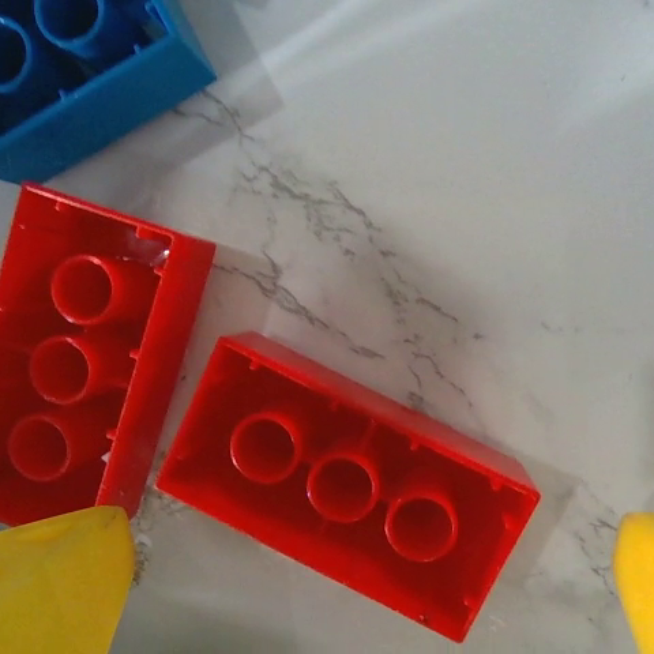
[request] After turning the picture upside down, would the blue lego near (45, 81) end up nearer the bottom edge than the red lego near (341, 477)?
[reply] yes
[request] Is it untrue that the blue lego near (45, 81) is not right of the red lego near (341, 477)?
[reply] no
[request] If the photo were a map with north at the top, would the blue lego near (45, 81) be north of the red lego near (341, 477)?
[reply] yes
